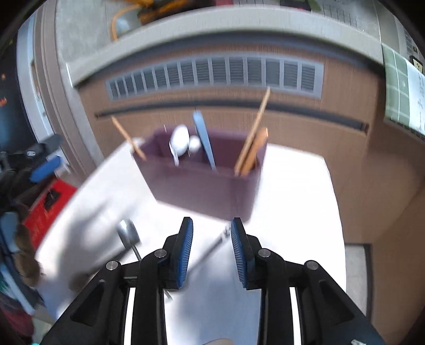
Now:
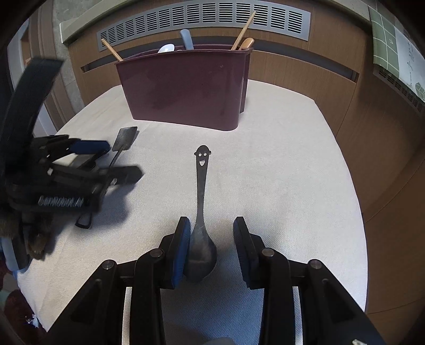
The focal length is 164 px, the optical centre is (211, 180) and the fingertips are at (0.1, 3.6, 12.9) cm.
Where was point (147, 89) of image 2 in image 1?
[165, 180]
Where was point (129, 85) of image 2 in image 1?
[147, 171]
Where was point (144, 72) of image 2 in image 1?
[160, 168]
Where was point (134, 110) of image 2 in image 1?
[155, 191]
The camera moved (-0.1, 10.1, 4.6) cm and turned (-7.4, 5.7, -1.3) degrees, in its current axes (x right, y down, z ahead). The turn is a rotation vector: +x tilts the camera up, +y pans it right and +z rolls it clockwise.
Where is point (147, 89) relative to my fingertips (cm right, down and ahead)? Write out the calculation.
In image 1: (165, 180)
Lens distortion: too large to triangulate
Estimated depth ≈ 18.5 cm
Right of the camera ≈ -8.8 cm
Down from the camera ≈ -12.3 cm
Offset = (right, down, depth) − fingertips = (-8.8, -12.3, 18.5) − (0.1, 3.6, 12.9) = (-8.9, -15.9, 5.6) cm
Would closing now pinch that exact spot? no
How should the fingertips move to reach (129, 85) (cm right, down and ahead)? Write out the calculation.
In image 1: (147, 171)
Lens distortion: too large to triangulate
Estimated depth ≈ 18.5 cm
Right of the camera ≈ -11.8 cm
Down from the camera ≈ -13.7 cm
Offset = (right, down, depth) − fingertips = (-11.8, -13.7, 18.5) − (0.1, 3.6, 12.9) = (-11.9, -17.3, 5.6) cm
Would closing now pinch that exact spot? no
